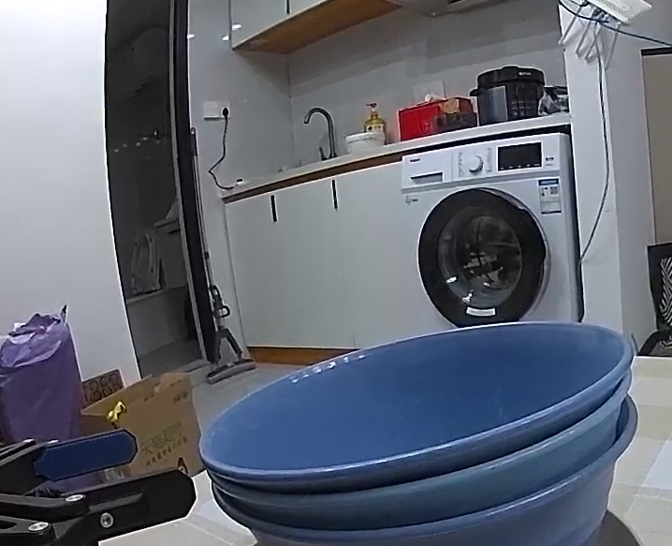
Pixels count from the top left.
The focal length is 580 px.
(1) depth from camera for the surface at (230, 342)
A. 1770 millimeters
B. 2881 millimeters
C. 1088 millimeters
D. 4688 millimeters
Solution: B.
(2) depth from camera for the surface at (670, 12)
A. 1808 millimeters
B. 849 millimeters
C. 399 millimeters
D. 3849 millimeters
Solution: A.
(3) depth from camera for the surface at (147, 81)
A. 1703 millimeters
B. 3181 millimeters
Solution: B.
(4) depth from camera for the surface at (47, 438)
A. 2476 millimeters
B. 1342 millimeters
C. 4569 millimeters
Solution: B.
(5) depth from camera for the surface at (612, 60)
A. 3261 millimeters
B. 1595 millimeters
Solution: B.
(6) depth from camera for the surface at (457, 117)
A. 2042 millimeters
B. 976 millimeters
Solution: A.
